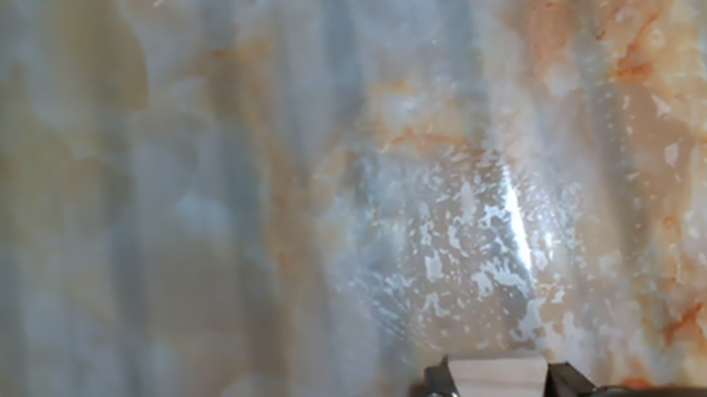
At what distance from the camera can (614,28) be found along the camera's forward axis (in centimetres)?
25.7

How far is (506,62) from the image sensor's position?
258mm

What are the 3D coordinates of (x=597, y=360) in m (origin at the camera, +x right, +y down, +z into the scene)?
(0.084, 0.056, 0.233)

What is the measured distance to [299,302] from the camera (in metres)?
0.246

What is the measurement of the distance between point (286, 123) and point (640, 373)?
153mm

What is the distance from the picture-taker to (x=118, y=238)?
0.256m

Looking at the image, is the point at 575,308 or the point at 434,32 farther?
the point at 434,32

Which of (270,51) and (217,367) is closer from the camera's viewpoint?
(217,367)

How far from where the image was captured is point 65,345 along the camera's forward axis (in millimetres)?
250

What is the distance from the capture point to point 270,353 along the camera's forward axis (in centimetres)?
24.3

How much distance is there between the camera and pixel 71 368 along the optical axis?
248 millimetres

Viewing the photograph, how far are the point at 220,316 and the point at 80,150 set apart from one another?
8.2 centimetres

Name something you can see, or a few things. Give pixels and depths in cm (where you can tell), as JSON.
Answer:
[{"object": "marbled orange-and-grey sheet", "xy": [267, 173], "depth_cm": 25.7}, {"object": "small block", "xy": [500, 385]}]

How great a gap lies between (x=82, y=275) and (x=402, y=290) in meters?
0.116

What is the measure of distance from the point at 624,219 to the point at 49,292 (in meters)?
0.207

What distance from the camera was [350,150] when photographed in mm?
256

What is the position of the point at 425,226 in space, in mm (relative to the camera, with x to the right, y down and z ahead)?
(26, 10, 248)
